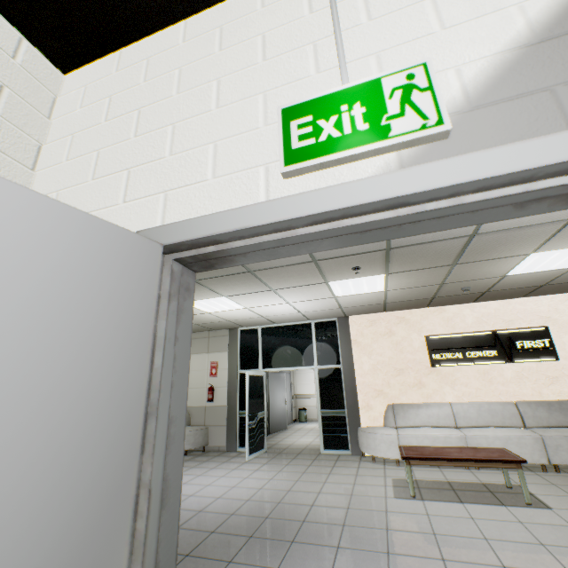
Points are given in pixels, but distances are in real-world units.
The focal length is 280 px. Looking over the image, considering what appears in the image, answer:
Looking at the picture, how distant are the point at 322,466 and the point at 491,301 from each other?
5.39m

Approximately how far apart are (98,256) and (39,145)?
1209 mm

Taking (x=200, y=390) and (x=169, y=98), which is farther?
(x=200, y=390)

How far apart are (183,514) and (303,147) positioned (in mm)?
4934

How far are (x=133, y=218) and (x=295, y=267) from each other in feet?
10.8

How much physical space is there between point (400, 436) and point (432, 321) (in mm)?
2813

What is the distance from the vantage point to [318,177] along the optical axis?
0.87 metres

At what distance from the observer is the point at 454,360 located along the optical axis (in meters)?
6.56

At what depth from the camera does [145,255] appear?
846 mm

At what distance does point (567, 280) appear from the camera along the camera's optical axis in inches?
215

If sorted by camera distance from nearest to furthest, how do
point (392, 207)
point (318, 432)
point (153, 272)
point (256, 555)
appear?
point (392, 207)
point (153, 272)
point (256, 555)
point (318, 432)

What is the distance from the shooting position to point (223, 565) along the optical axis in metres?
2.76

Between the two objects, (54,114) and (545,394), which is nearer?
(54,114)

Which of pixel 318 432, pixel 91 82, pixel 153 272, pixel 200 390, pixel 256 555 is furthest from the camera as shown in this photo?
pixel 318 432

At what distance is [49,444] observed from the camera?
1.88 feet

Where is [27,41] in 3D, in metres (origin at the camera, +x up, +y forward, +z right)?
(1.24, 1.45, -1.31)

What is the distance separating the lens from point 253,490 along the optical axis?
4.70 metres

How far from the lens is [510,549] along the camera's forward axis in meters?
2.82

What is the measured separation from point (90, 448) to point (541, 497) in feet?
19.2

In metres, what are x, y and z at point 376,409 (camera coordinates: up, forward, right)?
(-3.00, 6.79, 2.22)

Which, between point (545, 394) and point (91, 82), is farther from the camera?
point (545, 394)

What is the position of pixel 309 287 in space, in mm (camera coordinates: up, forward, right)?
(-74, 5238, 467)

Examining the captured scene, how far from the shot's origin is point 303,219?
0.82m
